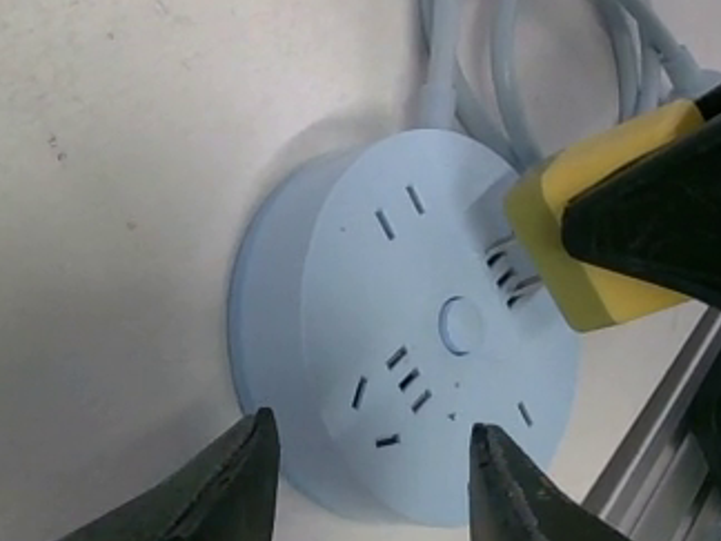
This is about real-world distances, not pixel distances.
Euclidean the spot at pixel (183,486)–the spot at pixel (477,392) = 0.121 m.
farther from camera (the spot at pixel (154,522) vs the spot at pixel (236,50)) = The spot at pixel (236,50).
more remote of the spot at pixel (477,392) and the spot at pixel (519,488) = The spot at pixel (477,392).
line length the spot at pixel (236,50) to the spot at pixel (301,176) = 0.035 m.
